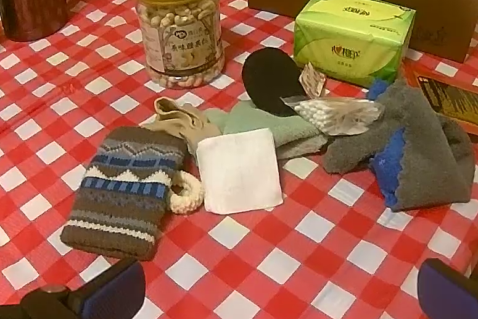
The white cloth at x=240, y=174 — how wide is it in reality? -> Roughly 7.3cm.
How far do you reckon the white cloth at x=240, y=174 is from the patterned knit sock at x=120, y=202? -> My estimate is 11.4cm.
